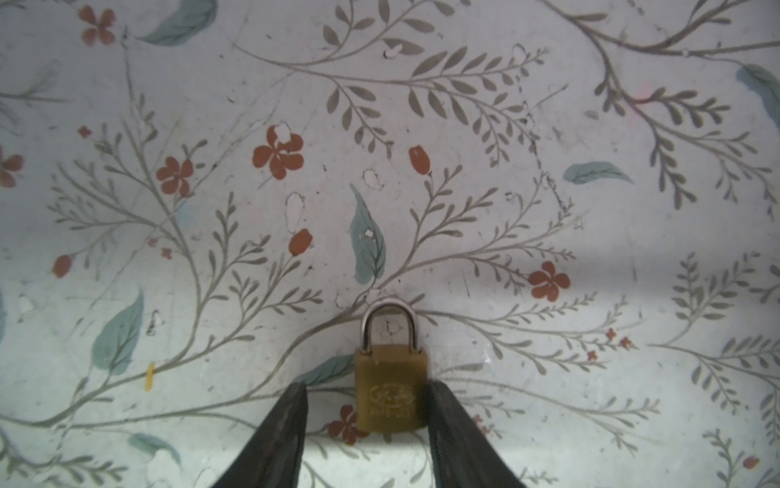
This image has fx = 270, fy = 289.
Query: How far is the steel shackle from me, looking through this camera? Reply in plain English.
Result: 9.8 cm from the camera.
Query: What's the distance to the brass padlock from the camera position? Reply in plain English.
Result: I'd say 9.0 cm.
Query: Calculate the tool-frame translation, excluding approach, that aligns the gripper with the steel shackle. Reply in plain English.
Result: Shift it 0.8 cm to the right and 2.5 cm up.
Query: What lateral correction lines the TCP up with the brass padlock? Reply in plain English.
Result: Around 0.9 cm to the right.
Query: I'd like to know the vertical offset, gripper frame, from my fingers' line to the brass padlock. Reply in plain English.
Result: It's 1.2 cm up.
